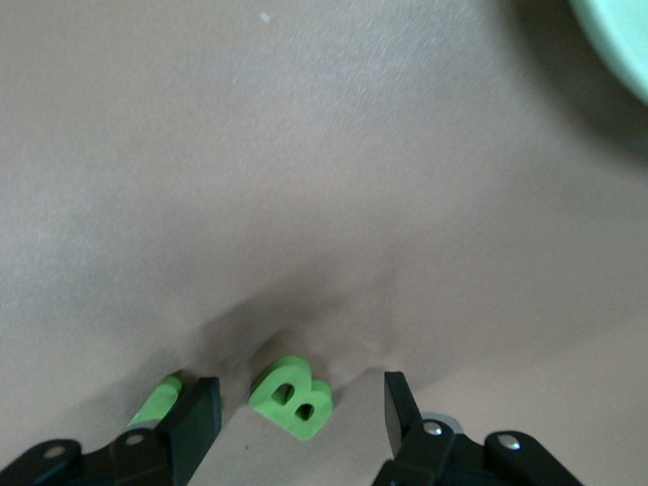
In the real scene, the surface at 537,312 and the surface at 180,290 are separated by 14.3 cm, point to point.
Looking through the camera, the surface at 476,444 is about 11.0 cm away.
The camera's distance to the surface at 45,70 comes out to 12.8 cm.
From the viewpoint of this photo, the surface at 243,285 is 14.9 cm away.
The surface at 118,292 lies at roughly 14.6 cm from the camera.
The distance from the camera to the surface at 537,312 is 16.1 cm.
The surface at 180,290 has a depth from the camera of 14.7 cm.
